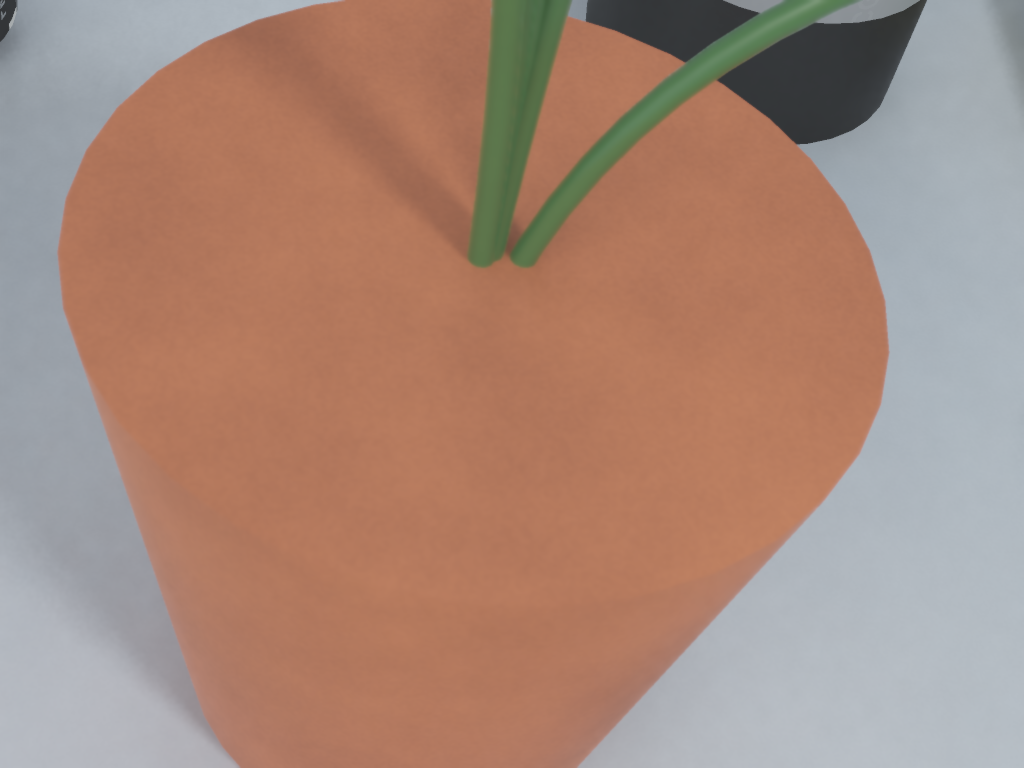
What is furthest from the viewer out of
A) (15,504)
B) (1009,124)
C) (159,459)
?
(1009,124)

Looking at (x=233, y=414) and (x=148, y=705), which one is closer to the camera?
(x=233, y=414)

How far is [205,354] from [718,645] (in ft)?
0.486

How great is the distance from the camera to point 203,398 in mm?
199

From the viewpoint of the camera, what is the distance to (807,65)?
39.8 cm

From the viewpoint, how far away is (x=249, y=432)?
7.76 inches

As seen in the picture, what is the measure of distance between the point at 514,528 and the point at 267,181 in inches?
2.63

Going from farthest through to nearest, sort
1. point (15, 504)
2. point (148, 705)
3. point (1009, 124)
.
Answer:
point (1009, 124) → point (15, 504) → point (148, 705)

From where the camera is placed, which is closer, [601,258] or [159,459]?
[159,459]

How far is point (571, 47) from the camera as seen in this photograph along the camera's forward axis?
0.846 feet

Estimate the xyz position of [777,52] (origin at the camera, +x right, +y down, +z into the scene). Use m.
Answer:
(0.066, -0.083, 0.395)

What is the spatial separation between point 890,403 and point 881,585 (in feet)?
0.170

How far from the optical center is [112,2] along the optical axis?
1.352 ft

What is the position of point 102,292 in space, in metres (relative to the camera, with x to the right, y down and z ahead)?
(-0.054, -0.012, 0.208)

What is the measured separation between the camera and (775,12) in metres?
0.189

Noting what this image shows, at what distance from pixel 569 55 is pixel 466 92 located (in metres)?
0.021

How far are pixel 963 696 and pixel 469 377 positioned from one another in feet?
0.517

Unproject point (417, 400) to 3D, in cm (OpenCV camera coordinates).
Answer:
(-1.2, 0.2, 20.5)

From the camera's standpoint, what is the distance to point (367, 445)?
199 millimetres

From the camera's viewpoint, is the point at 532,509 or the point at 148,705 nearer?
the point at 532,509

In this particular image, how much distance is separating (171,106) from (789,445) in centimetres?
10.3

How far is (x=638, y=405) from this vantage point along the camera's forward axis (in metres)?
0.210

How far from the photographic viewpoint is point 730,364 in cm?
21.8
